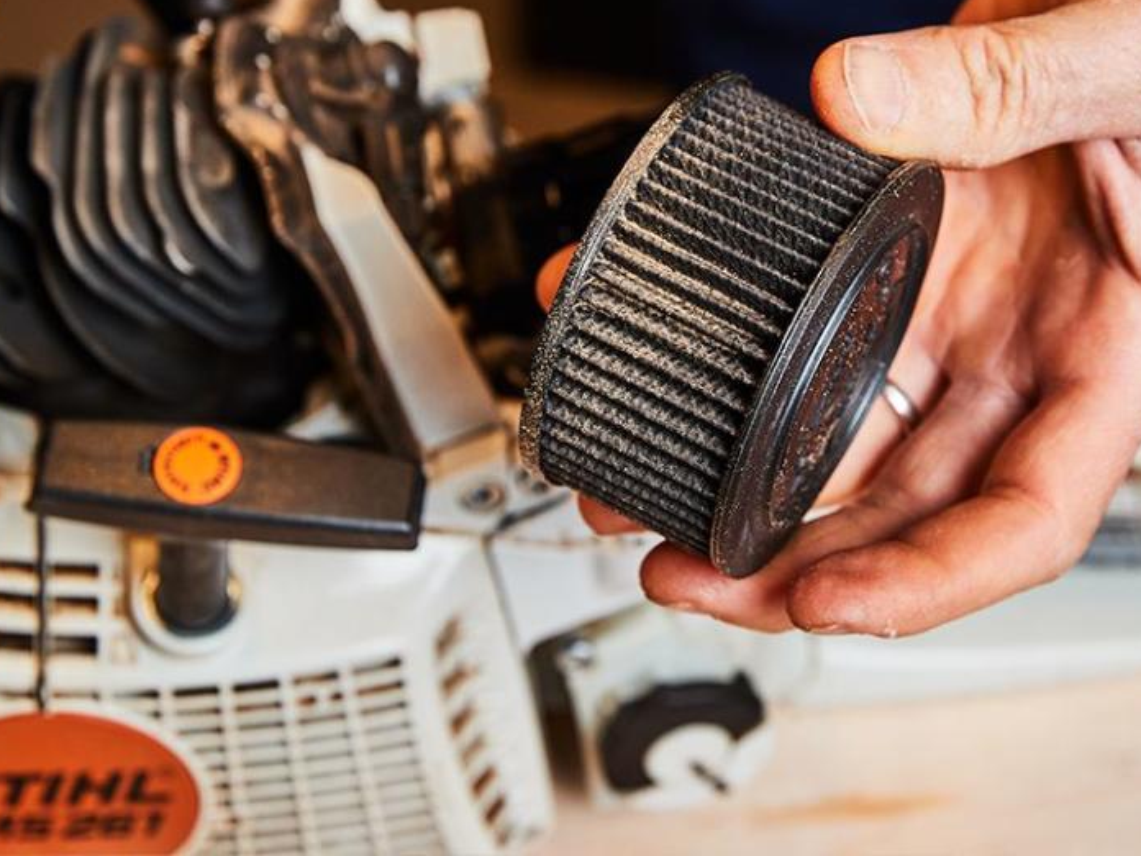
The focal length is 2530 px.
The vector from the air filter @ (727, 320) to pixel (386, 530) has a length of 87 millimetres.
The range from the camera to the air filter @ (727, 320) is 426 millimetres.
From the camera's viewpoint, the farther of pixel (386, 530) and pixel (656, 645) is pixel (656, 645).
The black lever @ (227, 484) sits 470 millimetres from the camera.
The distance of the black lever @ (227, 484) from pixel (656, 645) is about 118 millimetres.
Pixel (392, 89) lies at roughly 530 millimetres from the camera.
